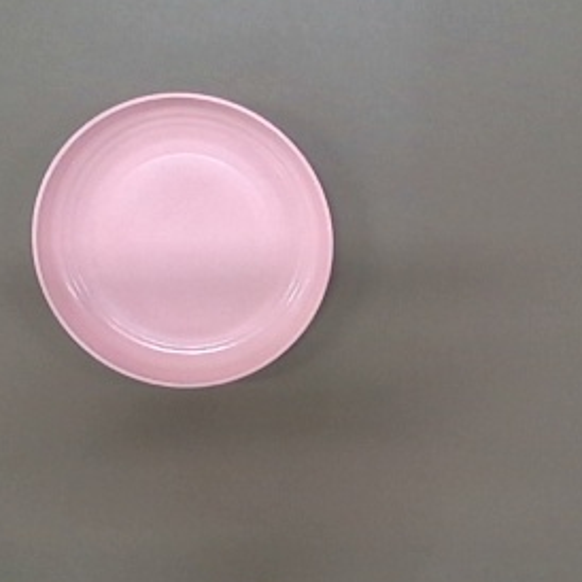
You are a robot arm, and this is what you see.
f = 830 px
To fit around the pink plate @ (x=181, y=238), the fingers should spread 7.8 inches.
